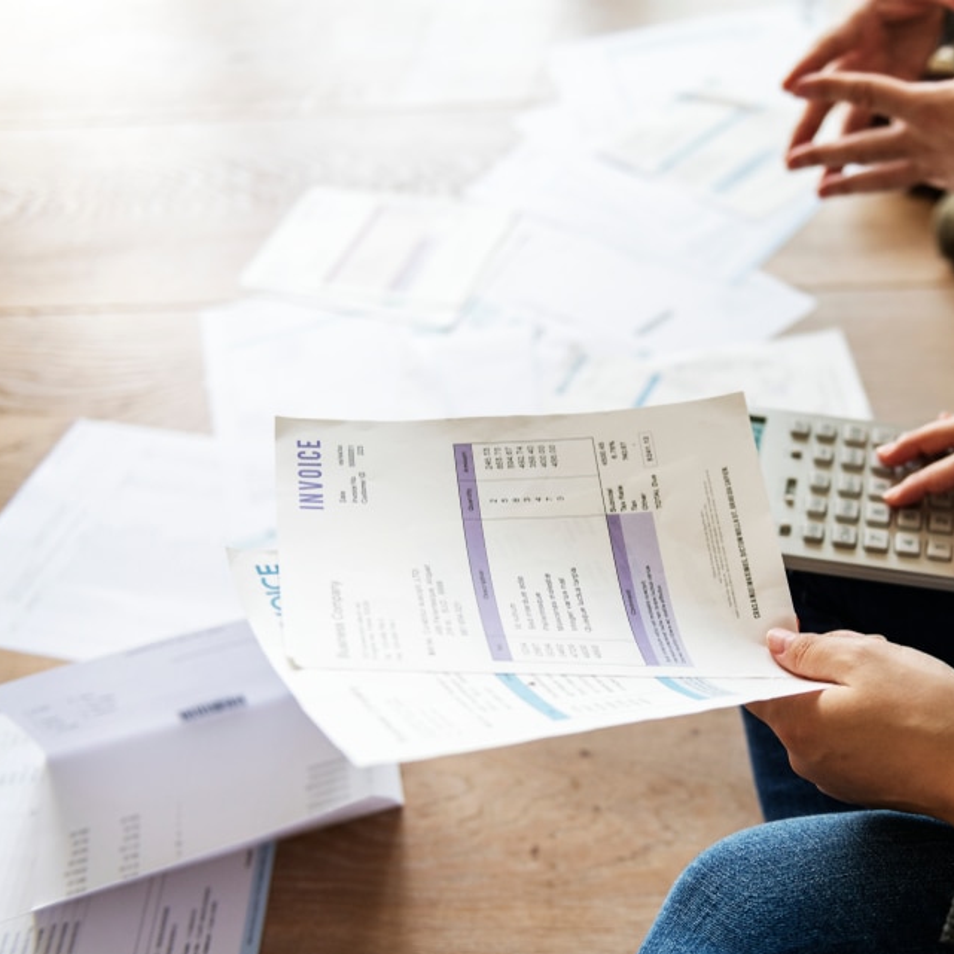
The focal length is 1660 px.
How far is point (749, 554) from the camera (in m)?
0.98
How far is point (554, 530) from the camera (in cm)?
96.9
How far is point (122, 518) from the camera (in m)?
1.28
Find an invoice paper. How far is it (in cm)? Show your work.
Position in the image: (474, 697)
Endpoints: (282, 674), (817, 688)
Size in the image = sqrt((817 - 282)^2 + (688 - 674)^2) = 535 px
Real size: about 28.0 cm
Depth = focal length * real size / size in the image = 1660 * 28.0 / 535 = 86.9 cm
